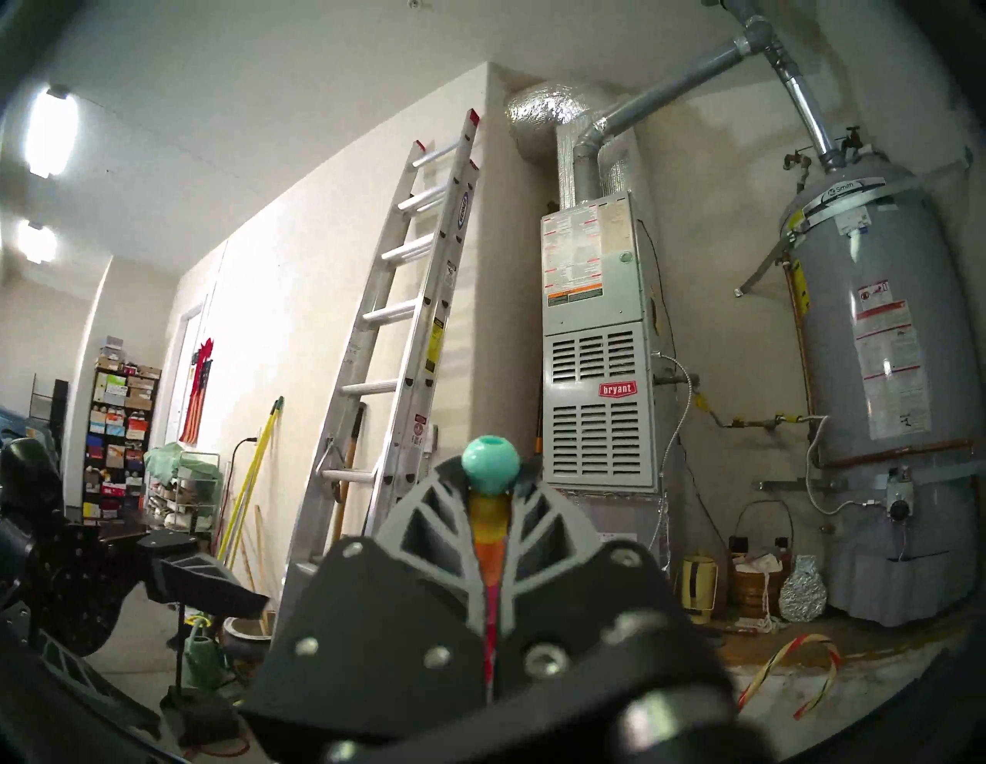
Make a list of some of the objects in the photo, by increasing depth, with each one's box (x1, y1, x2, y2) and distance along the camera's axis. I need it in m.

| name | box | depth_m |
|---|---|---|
| silver foil object | [778, 555, 827, 622] | 0.961 |
| brown wicker basket | [728, 560, 790, 619] | 1.043 |
| green watering can | [181, 618, 227, 690] | 1.263 |
| aluminum extension ladder | [278, 110, 479, 624] | 1.712 |
| silver foil object | [505, 82, 617, 166] | 1.851 |
| yellow pole | [217, 397, 283, 561] | 1.934 |

